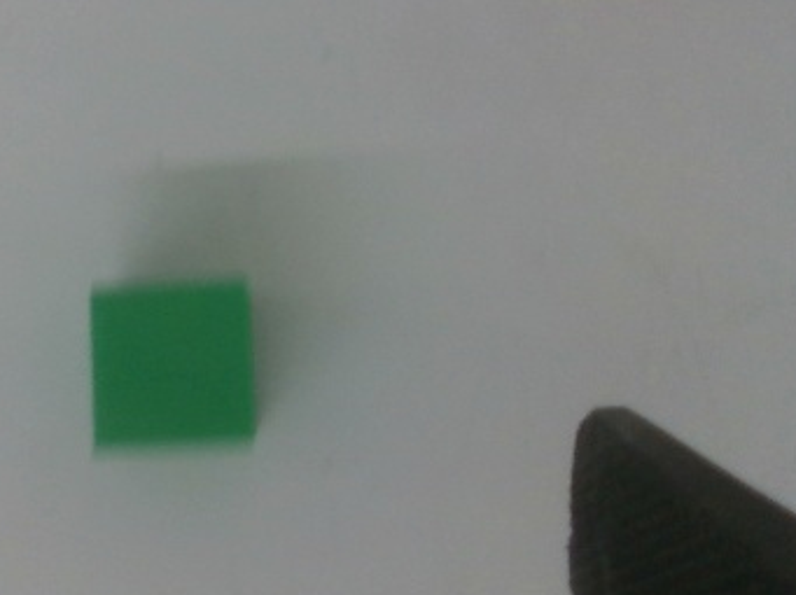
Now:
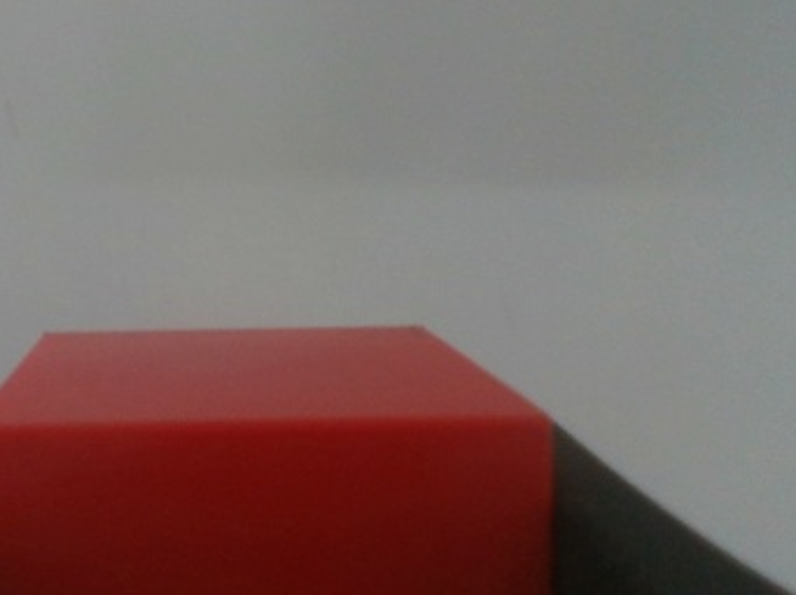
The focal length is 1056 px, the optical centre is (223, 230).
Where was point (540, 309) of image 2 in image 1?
out of view
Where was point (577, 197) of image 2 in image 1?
out of view
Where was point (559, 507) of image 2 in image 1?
on the gripper
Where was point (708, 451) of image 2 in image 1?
out of view
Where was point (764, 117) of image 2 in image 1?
out of view
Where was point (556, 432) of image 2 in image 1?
on the gripper
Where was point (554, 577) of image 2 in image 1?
on the gripper
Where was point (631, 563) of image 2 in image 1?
on the gripper
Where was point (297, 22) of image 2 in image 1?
out of view
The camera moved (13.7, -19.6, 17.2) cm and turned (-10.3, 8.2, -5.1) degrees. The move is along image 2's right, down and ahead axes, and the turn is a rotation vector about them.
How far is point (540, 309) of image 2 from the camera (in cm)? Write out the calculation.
In image 1: out of view, so can't triangulate
Depth ≈ 21.0 cm
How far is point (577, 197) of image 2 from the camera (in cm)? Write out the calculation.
In image 1: out of view, so can't triangulate
Depth ≈ 21.0 cm
